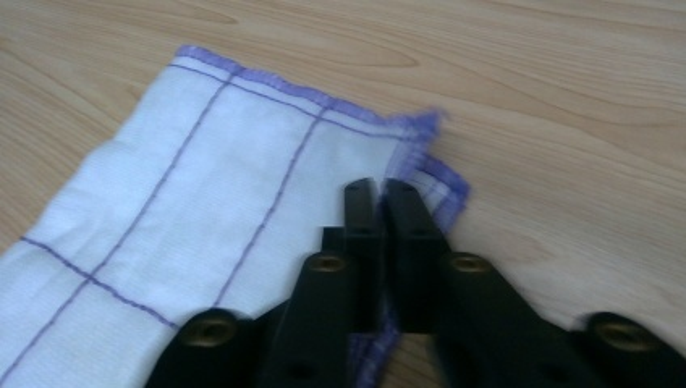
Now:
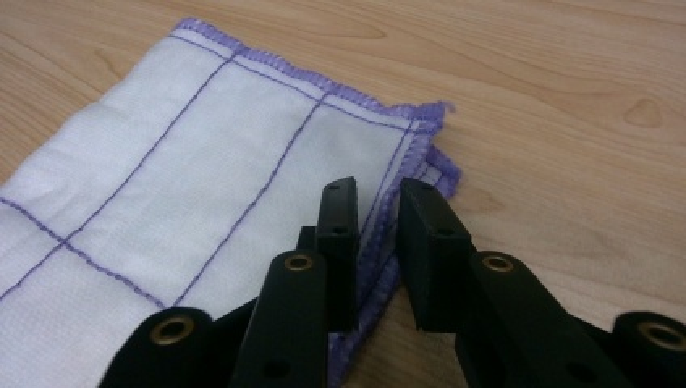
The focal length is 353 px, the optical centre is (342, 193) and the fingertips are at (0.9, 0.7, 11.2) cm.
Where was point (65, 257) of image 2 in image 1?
[93, 292]
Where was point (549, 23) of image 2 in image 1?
[594, 44]
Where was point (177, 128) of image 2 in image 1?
[184, 156]
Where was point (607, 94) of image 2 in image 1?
[666, 125]
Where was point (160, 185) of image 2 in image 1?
[174, 214]
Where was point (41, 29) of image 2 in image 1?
[76, 68]
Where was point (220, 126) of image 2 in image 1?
[225, 151]
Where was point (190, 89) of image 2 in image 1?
[192, 116]
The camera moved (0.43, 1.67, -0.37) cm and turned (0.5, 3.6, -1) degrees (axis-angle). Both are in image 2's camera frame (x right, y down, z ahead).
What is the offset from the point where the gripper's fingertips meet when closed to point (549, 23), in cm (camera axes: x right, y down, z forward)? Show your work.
In image 1: (594, 44)
Lens distortion: small
Corrected for the turn = (594, 44) rotated by (-0.5, -3.6, 1) degrees = (563, 58)
Parallax in y = 58 - 23 = 35 px
Pixels from centre = 58 - 193 = -135 px
Depth = (focal length × move down - pixels from centre × move ahead) / parallax = (353 × 1.67 - (-135) × (-0.37)) / 35 = (589.51 - 49.95) / 35 = 539.56 / 35 = 15.4 cm
Right of the camera = (x - centre x) × depth / focal length = (549 - 342) × 15.4 / 353 = 9.0 cm
Down from the camera = (y - centre y) × depth / focal length = (23 - 193) × 15.4 / 353 = -7.4 cm
Offset = (right, down, depth) - fingertips = (9.0, -7.4, 15.4) - (0.9, 0.7, 11.2) = (8.1, -8.1, 4.2) cm
Between the fingers? no
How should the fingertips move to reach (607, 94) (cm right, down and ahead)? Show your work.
In image 1: (666, 125)
Lens distortion: small
Corrected for the turn = (666, 125) rotated by (-0.5, -3.6, 1) degrees = (628, 137)
Parallax in y = 137 - 94 = 43 px
Pixels from centre = 137 - 193 = -56 px
Depth = (focal length × move down - pixels from centre × move ahead) / parallax = (353 × 1.67 - (-56) × (-0.37)) / 43 = (589.51 - 20.72) / 43 = 568.79 / 43 = 13.2 cm
Right of the camera = (x - centre x) × depth / focal length = (607 - 342) × 13.2 / 353 = 9.9 cm
Down from the camera = (y - centre y) × depth / focal length = (94 - 193) × 13.2 / 353 = -3.7 cm
Offset = (right, down, depth) - fingertips = (9.9, -3.7, 13.2) - (0.9, 0.7, 11.2) = (9.0, -4.4, 2.0) cm
Between the fingers? no
